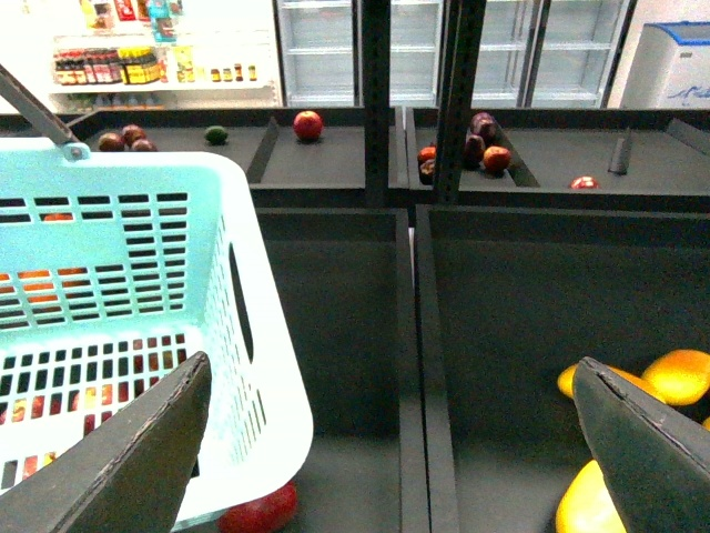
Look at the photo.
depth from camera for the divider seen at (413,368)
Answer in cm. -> 55.2 cm
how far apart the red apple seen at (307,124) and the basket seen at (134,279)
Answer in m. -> 1.077 m
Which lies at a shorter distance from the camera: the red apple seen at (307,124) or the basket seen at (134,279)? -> The basket
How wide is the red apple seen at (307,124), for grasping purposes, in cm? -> 9.4 cm
